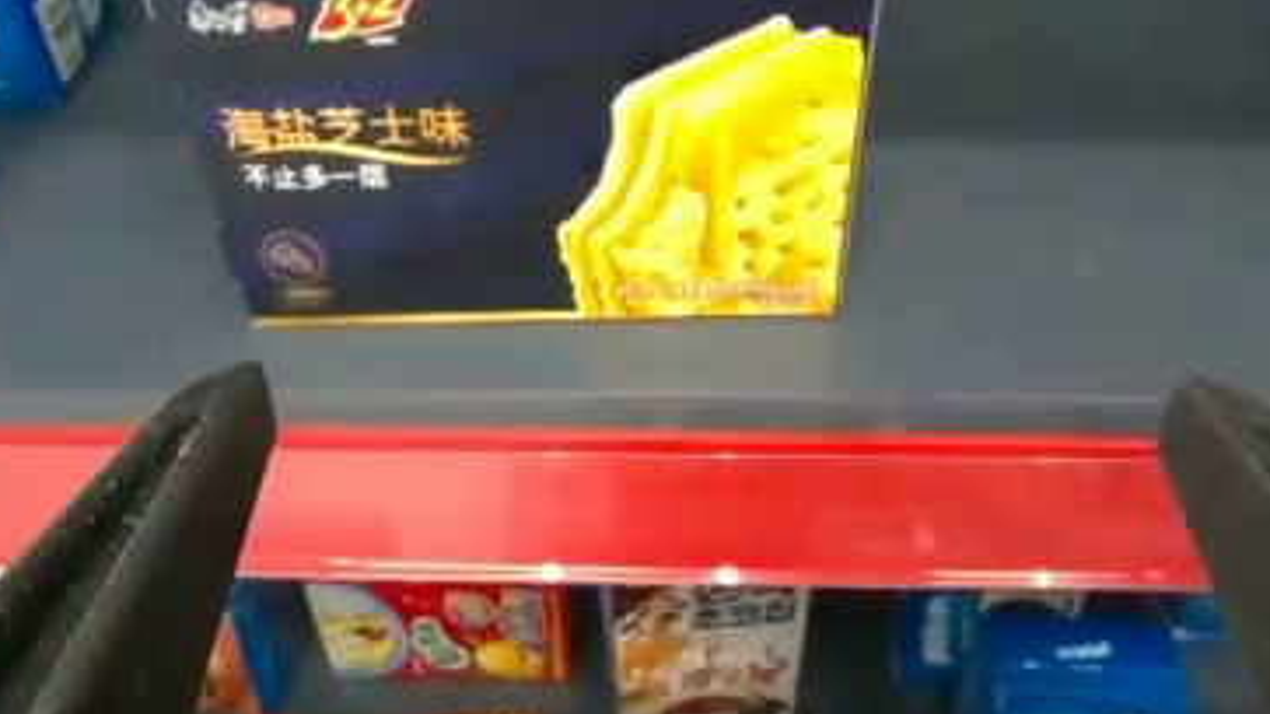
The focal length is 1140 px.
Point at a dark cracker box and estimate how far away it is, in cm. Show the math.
Location: (540, 113)
Endpoints: (183, 102), (868, 70)
Apparent size = √((868 − 183)² + (102 − 70)²) = 686 px
True size ≈ 15.6 cm
Depth = focal length × true size ÷ apparent size = 1140 × 15.6 ÷ 686 = 25.9 cm
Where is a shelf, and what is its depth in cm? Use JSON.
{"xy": [662, 495], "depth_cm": 28.0}
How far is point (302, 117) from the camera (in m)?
0.262
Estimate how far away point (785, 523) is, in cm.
28.3
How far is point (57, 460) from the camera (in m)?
0.281
